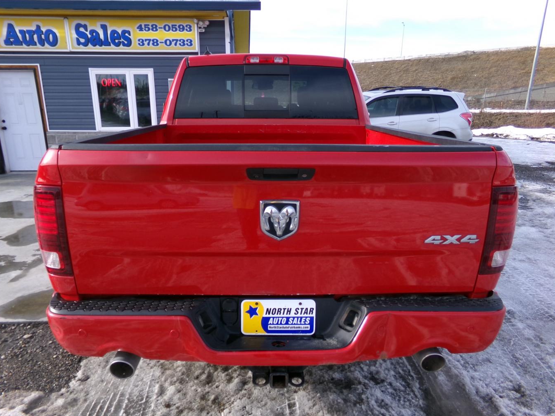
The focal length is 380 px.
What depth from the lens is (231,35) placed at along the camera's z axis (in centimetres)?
1020

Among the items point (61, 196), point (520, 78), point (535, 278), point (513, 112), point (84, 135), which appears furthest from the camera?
point (520, 78)

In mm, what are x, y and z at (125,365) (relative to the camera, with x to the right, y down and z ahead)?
(-759, 784, 1869)

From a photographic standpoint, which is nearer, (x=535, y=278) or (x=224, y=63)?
(x=224, y=63)

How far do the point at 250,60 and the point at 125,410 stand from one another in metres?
2.95

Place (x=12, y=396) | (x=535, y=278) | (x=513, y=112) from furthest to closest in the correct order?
(x=513, y=112) → (x=535, y=278) → (x=12, y=396)

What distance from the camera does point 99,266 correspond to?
177 centimetres

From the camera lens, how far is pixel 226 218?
171cm

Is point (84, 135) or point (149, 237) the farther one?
point (84, 135)

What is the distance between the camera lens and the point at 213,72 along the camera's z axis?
3.56 metres

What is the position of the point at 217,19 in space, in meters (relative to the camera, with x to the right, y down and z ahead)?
(-1.41, -4.41, 8.92)

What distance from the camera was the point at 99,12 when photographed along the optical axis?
8752 millimetres

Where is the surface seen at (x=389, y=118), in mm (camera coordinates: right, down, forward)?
(2912, -2334, 10012)

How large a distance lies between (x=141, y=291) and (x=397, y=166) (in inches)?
52.8

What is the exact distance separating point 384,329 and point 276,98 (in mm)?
2437

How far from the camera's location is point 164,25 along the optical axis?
29.4ft

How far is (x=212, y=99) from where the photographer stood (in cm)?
354

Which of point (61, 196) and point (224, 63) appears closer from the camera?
point (61, 196)

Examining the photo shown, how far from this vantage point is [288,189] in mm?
1696

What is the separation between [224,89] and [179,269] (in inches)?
88.2

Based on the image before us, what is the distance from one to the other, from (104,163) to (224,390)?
5.49 ft

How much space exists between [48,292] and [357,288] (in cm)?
324

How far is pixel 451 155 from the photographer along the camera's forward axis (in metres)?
1.73
